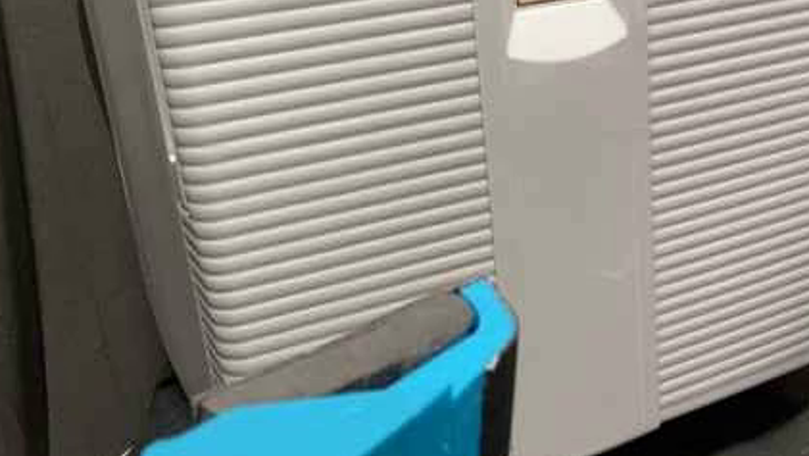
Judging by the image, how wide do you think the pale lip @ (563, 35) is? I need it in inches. around 0.8 in
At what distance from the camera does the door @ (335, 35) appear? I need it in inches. around 12.0 in
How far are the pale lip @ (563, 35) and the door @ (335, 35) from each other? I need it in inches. around 3.7 in
